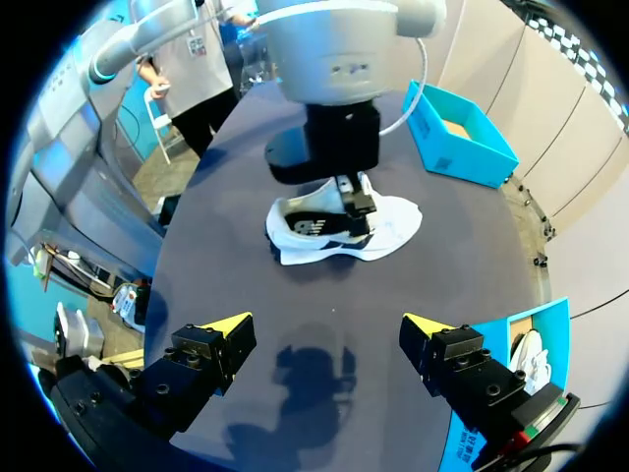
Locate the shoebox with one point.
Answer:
[545, 313]

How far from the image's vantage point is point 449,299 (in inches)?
13.97

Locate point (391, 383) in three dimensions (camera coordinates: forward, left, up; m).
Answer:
(0.286, -0.110, -0.244)

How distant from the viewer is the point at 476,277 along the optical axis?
376 millimetres

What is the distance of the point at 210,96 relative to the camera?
0.69 metres

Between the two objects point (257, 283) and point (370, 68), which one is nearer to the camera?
point (370, 68)

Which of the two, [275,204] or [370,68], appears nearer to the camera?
[370,68]

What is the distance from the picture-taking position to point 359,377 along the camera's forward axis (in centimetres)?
29.2

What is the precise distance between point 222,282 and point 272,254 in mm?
113

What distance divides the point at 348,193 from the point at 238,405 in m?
0.38

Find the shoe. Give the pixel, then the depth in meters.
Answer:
(393, 221), 0.355 meters

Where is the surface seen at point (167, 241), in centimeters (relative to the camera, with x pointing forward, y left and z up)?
(37.5, 37.3, 0.1)

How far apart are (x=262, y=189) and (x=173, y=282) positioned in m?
0.29

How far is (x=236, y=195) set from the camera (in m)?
0.43

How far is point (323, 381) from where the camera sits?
0.29 m

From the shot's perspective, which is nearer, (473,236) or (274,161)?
(274,161)

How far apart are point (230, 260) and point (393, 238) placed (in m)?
0.31

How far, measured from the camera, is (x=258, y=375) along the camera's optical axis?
0.928 feet

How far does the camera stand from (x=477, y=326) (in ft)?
1.06
